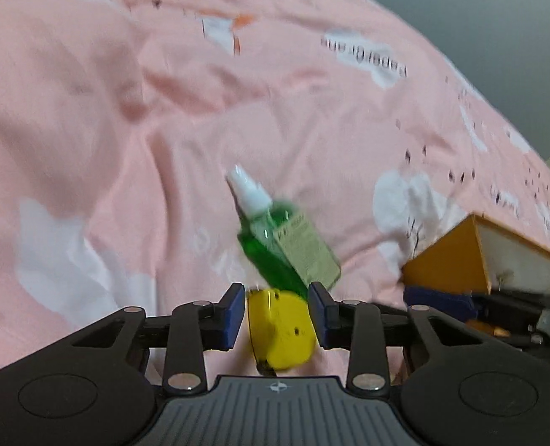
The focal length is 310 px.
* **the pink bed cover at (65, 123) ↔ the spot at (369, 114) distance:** 30.7 centimetres
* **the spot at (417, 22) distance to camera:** 158.5 centimetres
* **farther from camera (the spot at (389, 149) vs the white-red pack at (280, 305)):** no white-red pack in this image
